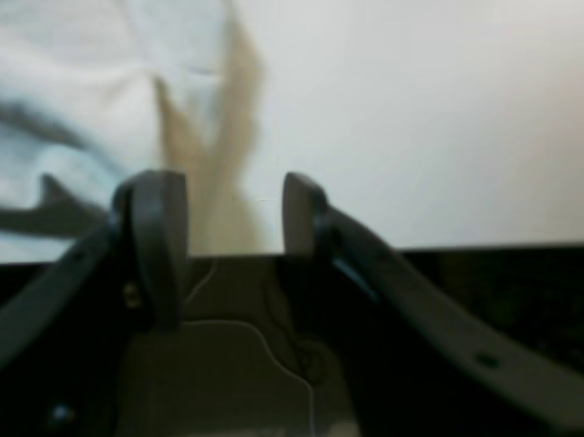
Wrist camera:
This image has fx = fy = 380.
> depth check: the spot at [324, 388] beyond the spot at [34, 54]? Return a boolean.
true
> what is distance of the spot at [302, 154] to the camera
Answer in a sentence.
It's roughly 181 mm from the lens.
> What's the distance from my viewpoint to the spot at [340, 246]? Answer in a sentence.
I'd say 87 mm.
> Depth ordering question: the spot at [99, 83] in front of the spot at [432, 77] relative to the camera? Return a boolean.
true
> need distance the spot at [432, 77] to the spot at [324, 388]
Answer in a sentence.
It's about 857 mm.
